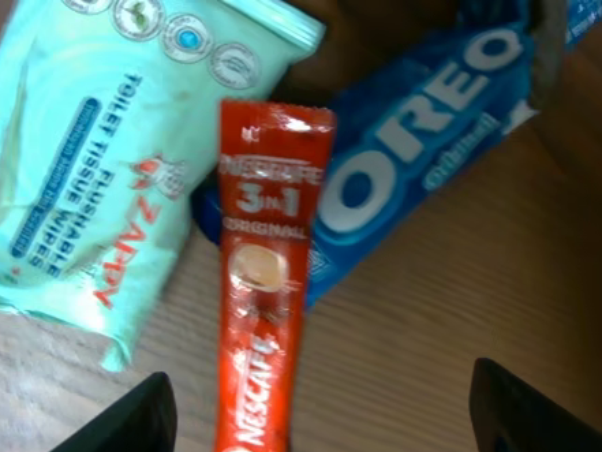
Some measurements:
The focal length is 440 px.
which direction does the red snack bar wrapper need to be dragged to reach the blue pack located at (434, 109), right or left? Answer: right
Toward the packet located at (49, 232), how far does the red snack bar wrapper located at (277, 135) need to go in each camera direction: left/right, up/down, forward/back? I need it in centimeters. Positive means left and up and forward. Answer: [6.4, -2.6, 0.3]
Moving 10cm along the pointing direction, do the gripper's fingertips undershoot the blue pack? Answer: no
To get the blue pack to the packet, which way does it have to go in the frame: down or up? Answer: down
